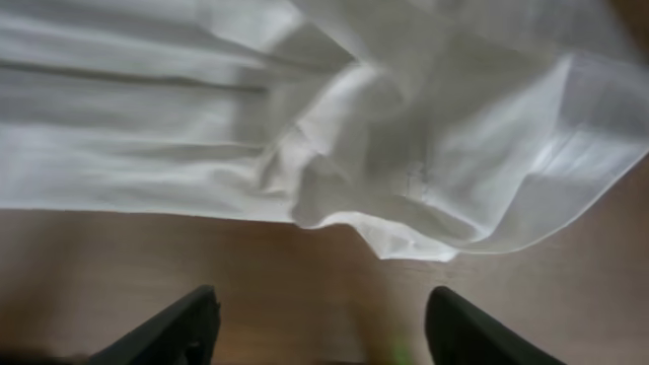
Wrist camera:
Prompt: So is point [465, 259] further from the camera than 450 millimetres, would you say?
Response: nope

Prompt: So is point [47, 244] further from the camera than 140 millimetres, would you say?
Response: yep

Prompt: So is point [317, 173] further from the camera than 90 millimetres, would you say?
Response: yep

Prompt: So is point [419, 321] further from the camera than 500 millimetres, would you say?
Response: nope

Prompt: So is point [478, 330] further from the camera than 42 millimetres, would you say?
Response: yep

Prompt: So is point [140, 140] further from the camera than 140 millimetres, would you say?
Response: yep

